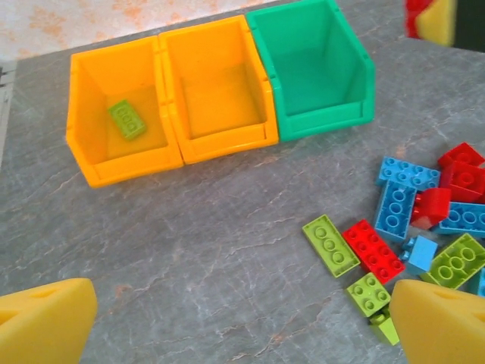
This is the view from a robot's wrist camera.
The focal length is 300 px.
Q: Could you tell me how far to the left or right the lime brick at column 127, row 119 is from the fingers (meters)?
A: left by 0.165 meters
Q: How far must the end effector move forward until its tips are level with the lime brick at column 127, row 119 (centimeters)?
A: 35.0 centimeters
